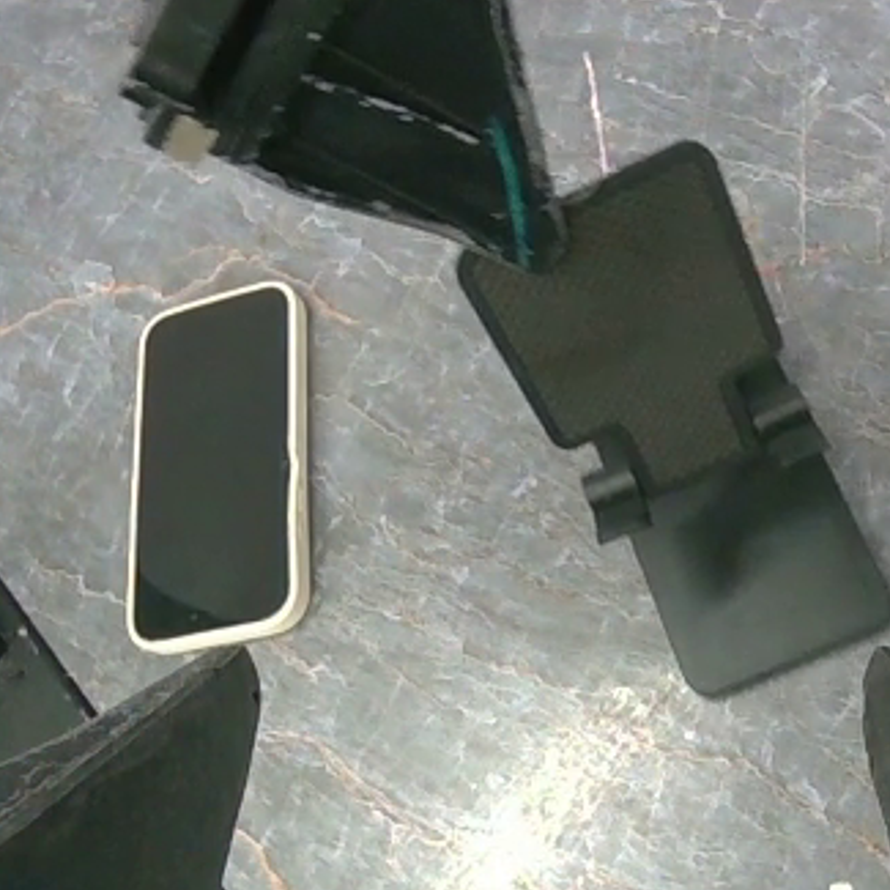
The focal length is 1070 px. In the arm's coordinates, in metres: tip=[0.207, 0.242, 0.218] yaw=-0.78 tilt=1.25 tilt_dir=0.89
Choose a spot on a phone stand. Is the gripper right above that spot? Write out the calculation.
Phone stand: pixel (642, 346)
Where the gripper would land: (767, 820)
Error right in the picture ~ -0.009 m
Error up in the picture ~ 0.110 m
Picture right, in the arm's axes = (cos(yaw), sin(yaw)) = (cos(-0.78), sin(-0.78)) = (0.711, -0.703)
Picture up, in the arm's axes = (-sin(yaw), cos(yaw)) = (0.703, 0.711)
Move = error right * picture right + error up * picture up = -0.009 * (0.711, -0.703) + 0.110 * (0.703, 0.711) = (0.071, 0.085) m
Goal = tip + move = (0.207, 0.242) + (0.071, 0.085) = (0.278, 0.327) m
Distance to move = sqrt(0.071**2 + 0.085**2) = 0.111 m
Lined up (within 0.02 m)? 0.111 >= 0.02, so no
